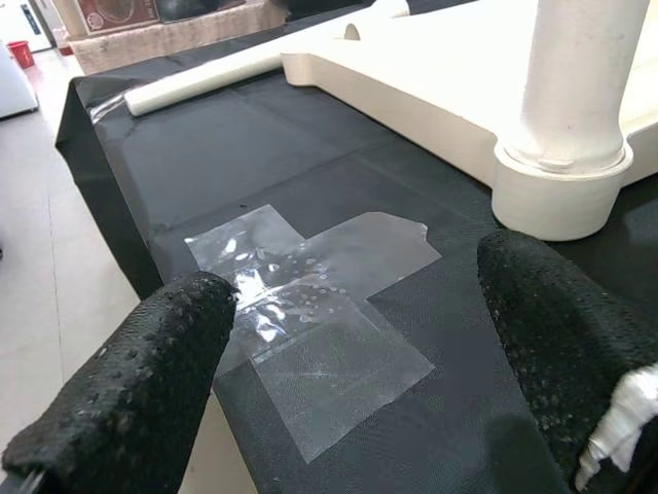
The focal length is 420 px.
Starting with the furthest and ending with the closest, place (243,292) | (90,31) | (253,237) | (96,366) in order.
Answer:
(90,31) → (253,237) → (243,292) → (96,366)

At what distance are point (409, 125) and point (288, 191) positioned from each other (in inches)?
3.96

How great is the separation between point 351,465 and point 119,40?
1163mm

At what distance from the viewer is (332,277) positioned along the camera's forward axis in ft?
0.649

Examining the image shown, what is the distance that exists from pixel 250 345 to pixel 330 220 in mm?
90

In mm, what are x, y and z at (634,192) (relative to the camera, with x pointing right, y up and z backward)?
(155, 25, -214)

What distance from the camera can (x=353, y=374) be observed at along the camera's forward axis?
0.153 metres

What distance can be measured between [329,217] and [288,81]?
0.275m

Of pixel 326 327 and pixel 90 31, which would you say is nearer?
pixel 326 327

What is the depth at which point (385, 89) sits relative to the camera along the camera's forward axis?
309 mm

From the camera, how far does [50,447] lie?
5.3cm

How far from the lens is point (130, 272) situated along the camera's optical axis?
0.806m

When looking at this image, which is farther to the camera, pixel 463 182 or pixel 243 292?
pixel 463 182

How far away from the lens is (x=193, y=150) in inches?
13.75

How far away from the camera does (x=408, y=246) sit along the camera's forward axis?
0.678 ft

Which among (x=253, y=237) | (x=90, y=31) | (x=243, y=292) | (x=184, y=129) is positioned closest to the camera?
(x=243, y=292)

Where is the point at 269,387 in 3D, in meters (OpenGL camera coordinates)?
(-0.024, -0.054, -0.155)

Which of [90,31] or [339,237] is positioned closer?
[339,237]

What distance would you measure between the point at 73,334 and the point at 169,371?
1.178 m

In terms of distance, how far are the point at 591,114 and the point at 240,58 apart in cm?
40.5

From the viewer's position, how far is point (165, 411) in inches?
2.67

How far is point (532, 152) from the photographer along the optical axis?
0.184 metres

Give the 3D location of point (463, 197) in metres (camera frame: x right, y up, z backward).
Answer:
(0.073, 0.026, -0.235)
